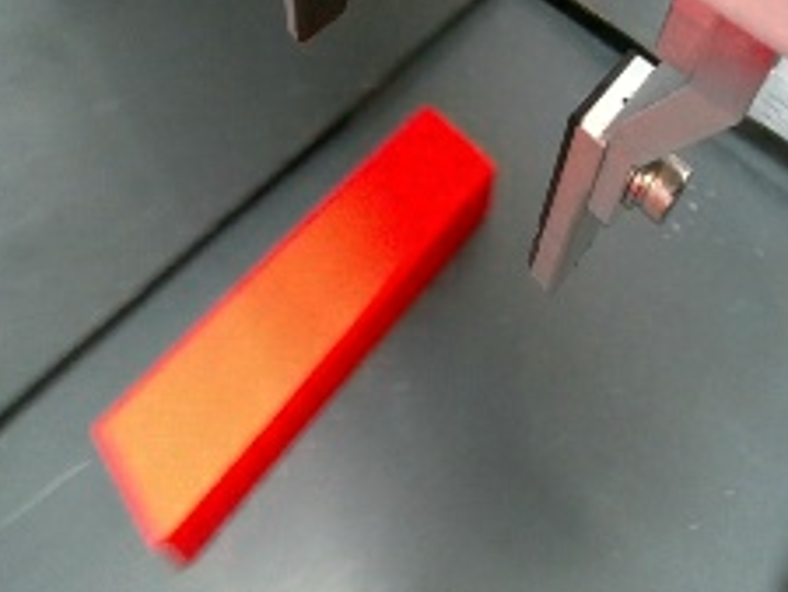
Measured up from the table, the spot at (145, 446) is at 2.3 cm.
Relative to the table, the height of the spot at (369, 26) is 2.2 cm.
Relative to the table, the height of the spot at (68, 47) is 6.0 cm.
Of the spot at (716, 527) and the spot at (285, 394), the spot at (285, 394) is higher.
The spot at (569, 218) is 9.2 cm above the table.
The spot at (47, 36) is 6.4 cm above the table.
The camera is 18.4 cm above the table.
